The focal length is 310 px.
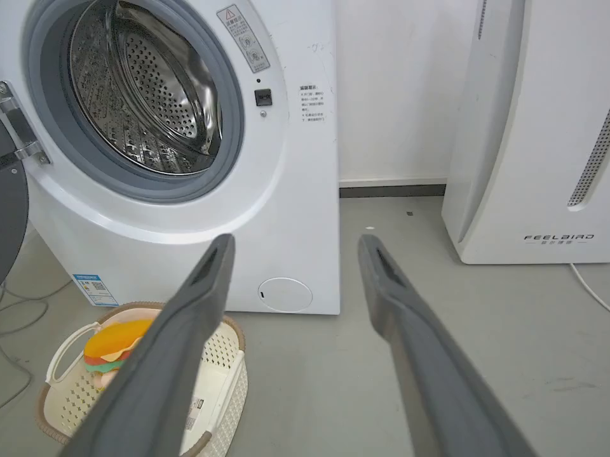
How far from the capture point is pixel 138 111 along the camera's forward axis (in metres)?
0.70

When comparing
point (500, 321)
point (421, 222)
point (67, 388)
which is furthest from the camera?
point (421, 222)

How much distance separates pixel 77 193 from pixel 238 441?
52.4cm

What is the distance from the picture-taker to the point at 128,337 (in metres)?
0.51

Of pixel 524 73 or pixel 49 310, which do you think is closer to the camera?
pixel 524 73

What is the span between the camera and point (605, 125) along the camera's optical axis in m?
0.53

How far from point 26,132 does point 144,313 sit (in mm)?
367

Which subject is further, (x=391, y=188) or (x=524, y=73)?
(x=391, y=188)

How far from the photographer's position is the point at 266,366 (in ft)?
2.02

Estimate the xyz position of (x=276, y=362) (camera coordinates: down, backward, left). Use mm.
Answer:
(267, -622, 58)

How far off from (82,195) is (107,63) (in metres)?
0.27

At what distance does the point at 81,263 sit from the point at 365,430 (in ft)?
2.13

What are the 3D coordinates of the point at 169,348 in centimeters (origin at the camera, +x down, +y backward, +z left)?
(2.6, -6.7, 3.0)

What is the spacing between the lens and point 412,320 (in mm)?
79

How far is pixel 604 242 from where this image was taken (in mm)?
690

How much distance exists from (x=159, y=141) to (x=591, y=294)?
105.8 centimetres

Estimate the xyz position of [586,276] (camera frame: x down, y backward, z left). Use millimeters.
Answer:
(110, -727, -644)

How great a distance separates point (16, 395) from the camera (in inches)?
23.61

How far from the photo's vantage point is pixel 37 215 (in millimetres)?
572

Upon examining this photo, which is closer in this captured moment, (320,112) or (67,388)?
(320,112)

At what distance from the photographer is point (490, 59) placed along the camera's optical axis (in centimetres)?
56.5

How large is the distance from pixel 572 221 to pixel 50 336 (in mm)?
1208

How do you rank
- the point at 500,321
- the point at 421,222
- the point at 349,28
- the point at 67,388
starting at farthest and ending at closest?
the point at 421,222 → the point at 349,28 → the point at 500,321 → the point at 67,388
